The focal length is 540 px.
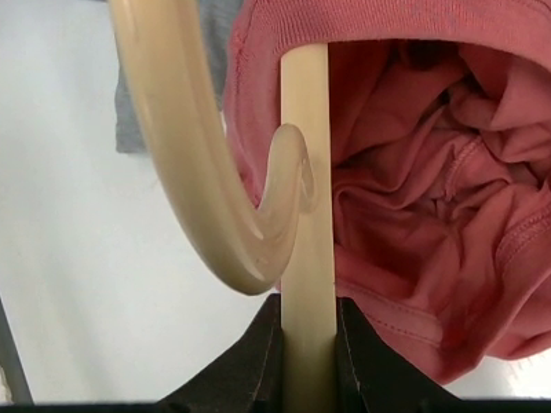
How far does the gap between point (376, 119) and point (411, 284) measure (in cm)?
7.3

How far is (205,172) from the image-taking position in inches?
2.23

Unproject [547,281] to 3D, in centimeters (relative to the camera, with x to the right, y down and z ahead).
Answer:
(11.3, 3.1, 21.5)

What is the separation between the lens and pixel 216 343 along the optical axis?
318 millimetres

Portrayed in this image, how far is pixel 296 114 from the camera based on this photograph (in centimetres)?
13.2

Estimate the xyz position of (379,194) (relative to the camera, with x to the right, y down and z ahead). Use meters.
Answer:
(0.048, -0.005, 0.248)

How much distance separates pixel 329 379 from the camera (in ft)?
0.349

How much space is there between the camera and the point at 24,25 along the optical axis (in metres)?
0.441

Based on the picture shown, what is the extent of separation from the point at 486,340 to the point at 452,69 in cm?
11.5

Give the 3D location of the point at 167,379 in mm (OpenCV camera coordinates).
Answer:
(-64, 104, 326)

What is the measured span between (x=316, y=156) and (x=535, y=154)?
0.133 metres

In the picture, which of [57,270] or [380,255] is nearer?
[380,255]

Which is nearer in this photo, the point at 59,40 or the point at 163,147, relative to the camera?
the point at 163,147

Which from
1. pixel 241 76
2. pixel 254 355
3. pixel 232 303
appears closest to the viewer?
pixel 254 355

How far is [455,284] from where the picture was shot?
23.4 centimetres

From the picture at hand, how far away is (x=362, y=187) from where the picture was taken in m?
0.248

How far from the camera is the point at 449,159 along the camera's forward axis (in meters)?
0.239

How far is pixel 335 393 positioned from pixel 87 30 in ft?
1.249

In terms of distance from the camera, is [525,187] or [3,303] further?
[3,303]

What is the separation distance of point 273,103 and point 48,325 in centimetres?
28.9

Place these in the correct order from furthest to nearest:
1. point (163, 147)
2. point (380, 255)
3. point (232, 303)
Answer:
point (232, 303) → point (380, 255) → point (163, 147)

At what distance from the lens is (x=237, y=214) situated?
6.3 centimetres

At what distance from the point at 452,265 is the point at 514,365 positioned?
0.227ft
